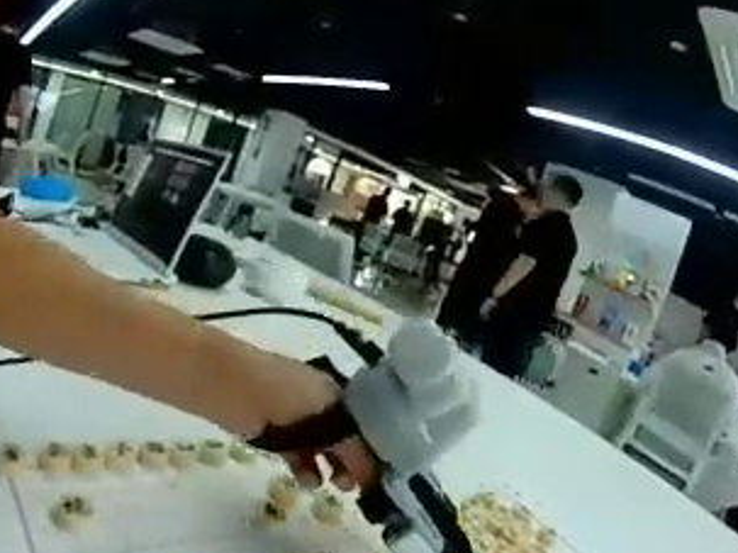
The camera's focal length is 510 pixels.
Along the camera's viewing axis, pixel (554, 147) is 5.11 m out.
Pixel (593, 66) lies at roughly 3.19 m from the camera.
distance from pixel (558, 493) to pixel (593, 66) is roughly 3.39 m
Ranking pixel (49, 342) and pixel (347, 183) by depth, the farther comes out as pixel (347, 183).
Judging by eye, pixel (152, 442) is 0.38 m from the camera.
For pixel (347, 164) versus pixel (558, 493), the deeper object is pixel (347, 164).
